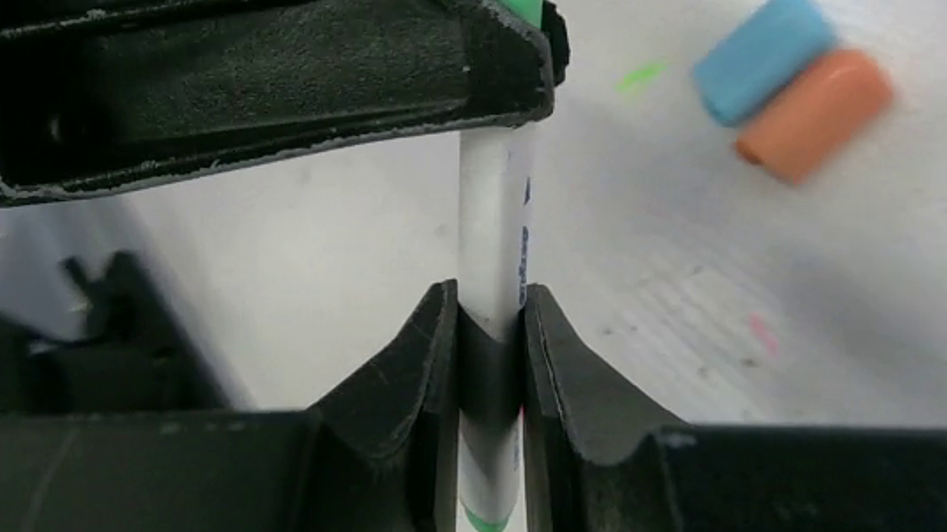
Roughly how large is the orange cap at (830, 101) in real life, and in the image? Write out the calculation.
Real size ≈ 4.0 cm
Endpoints: (760, 164), (874, 63)
Size in the image = √((874 − 760)² + (164 − 63)²) = 152 px
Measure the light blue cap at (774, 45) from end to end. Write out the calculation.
Real size ≈ 4.2 cm
Endpoints: (705, 105), (818, 9)
Size in the image = √((818 − 705)² + (105 − 9)²) = 148 px
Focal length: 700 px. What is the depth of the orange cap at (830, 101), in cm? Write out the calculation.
Distance = focal length × real size / size in the image = 700 × 4.0 / 152 = 18.4 cm
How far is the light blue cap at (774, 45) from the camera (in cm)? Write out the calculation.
Distance = focal length × real size / size in the image = 700 × 4.2 / 148 = 19.9 cm
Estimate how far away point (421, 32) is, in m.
0.096
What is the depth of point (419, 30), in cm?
9.6
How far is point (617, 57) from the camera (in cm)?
25.7
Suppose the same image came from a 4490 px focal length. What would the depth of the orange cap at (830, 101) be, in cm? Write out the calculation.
Distance = focal length × real size / size in the image = 4490 × 4.0 / 152 = 118.2 cm
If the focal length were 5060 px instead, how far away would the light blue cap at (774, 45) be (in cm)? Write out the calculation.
Distance = focal length × real size / size in the image = 5060 × 4.2 / 148 = 143.6 cm
